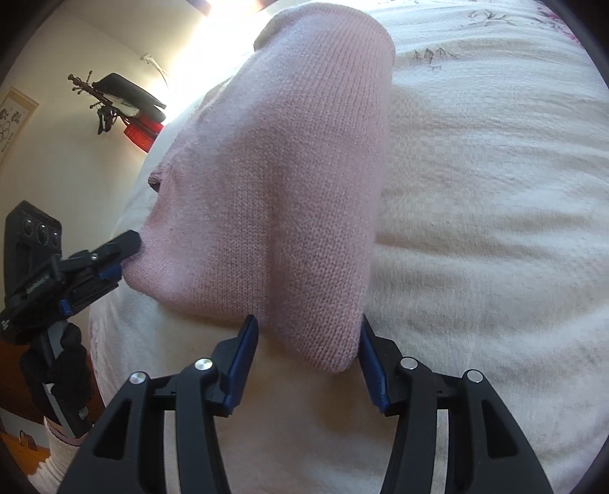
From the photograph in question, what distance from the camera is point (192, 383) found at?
67 mm

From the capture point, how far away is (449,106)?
130mm

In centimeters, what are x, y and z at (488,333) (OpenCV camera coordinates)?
(9.2, 3.7, 8.8)

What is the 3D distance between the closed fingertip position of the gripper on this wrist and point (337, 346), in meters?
0.028

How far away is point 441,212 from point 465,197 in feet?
0.063

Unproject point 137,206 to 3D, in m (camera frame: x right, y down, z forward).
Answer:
(-0.355, -0.113, 0.400)

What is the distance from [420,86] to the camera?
151 millimetres

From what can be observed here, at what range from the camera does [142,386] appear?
6.3 centimetres

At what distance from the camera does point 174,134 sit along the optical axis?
1.416ft

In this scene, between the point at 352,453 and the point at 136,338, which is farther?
the point at 136,338

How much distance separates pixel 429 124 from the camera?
0.138 metres

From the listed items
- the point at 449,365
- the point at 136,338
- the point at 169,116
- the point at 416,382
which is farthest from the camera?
the point at 169,116

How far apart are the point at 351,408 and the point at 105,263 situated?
20.3 cm

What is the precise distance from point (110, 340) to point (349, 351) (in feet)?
1.568

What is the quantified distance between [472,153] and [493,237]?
0.197 feet

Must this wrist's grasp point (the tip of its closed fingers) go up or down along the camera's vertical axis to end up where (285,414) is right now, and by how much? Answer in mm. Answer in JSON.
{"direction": "down", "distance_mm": 57}

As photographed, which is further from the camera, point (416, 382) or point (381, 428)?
point (381, 428)

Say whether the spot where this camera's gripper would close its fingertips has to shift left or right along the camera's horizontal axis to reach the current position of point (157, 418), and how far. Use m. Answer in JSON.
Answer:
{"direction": "left", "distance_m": 0.056}

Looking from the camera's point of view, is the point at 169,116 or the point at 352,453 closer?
the point at 352,453

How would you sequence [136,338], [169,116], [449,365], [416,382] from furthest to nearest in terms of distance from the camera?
[169,116] → [136,338] → [449,365] → [416,382]

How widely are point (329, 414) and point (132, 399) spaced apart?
0.099 metres

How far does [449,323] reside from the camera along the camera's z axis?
4.00 inches

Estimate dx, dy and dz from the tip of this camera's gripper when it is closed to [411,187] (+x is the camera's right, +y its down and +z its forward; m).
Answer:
(0.068, -0.083, 0.007)

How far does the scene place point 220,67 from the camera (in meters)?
1.535

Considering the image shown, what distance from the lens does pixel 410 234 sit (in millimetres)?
130

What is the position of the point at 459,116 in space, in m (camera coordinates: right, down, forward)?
(0.116, -0.108, 0.124)

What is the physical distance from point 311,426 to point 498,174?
0.619 ft
